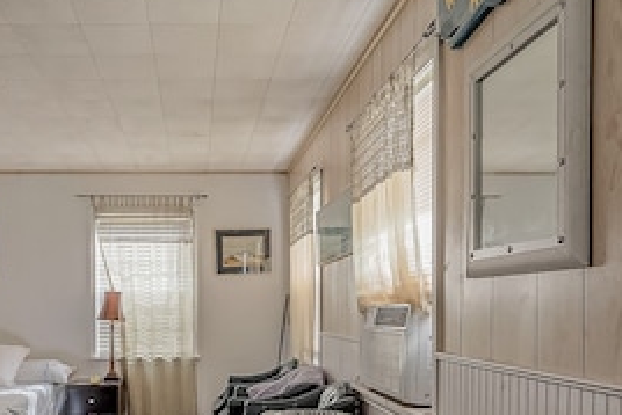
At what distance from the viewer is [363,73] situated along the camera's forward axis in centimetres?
342

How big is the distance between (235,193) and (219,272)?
74 centimetres

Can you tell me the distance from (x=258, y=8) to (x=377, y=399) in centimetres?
180

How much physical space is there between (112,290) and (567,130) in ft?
14.4

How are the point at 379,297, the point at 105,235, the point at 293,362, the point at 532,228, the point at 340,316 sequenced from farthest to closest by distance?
the point at 105,235
the point at 293,362
the point at 340,316
the point at 379,297
the point at 532,228

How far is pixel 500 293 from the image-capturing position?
72.8 inches

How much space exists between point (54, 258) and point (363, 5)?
3684mm

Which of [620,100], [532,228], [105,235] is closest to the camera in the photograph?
[620,100]

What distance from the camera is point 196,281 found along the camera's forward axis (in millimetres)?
5338

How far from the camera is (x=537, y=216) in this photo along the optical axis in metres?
1.68

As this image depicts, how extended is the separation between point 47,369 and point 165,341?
3.50ft

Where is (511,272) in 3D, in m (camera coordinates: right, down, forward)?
(0.53, 0.19, 1.77)

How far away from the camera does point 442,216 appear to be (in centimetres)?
227

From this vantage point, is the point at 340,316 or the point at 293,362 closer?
the point at 340,316

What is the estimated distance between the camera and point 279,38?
3105 millimetres

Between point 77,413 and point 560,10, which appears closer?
point 560,10

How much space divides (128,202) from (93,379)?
5.33 ft

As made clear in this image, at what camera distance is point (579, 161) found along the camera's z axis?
152 cm

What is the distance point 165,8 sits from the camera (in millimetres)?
2718

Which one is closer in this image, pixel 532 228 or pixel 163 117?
pixel 532 228

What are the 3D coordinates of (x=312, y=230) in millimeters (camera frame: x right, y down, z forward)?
(-27, 189, 4423)

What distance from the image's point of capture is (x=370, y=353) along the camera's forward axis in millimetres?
2898

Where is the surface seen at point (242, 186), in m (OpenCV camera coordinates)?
(-0.67, -0.17, 5.68)
